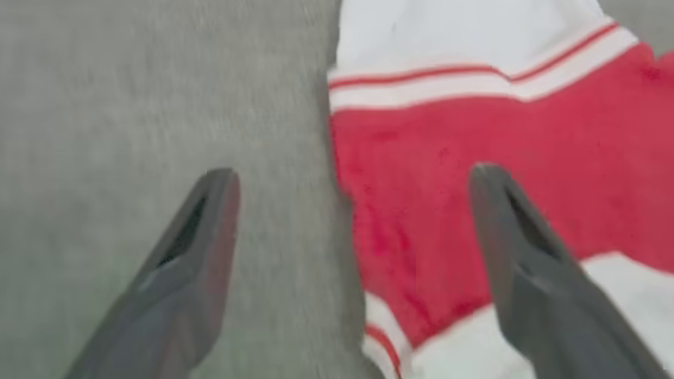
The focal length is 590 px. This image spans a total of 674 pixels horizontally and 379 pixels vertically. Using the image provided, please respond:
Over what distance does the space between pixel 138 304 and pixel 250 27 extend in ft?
0.675

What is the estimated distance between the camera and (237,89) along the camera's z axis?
0.246 metres

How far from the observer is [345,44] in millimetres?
272

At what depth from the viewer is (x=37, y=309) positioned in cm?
18.7

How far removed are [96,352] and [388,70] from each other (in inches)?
8.52

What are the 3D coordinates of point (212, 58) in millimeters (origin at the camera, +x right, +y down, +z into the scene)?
(-53, -57, 250)

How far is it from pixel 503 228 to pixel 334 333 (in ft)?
0.423

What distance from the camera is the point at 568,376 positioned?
0.233 ft

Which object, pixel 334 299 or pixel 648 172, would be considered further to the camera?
pixel 648 172

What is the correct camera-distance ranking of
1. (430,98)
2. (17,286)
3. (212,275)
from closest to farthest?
(212,275) → (17,286) → (430,98)

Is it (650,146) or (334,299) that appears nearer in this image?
(334,299)

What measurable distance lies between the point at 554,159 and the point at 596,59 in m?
0.086

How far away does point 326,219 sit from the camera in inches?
8.95

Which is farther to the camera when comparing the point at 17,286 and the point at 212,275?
the point at 17,286

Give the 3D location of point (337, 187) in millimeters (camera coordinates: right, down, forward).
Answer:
(1, -2, 236)

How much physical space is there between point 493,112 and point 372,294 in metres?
0.115

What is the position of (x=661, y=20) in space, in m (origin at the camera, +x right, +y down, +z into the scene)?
(0.226, -0.116, 0.383)

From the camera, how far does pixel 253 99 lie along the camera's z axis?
245 millimetres

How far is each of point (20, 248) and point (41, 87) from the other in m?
0.065

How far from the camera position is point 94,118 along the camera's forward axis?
222 millimetres

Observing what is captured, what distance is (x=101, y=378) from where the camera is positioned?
0.233ft

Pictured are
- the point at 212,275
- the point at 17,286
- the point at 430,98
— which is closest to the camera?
the point at 212,275

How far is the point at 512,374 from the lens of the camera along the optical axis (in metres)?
0.212
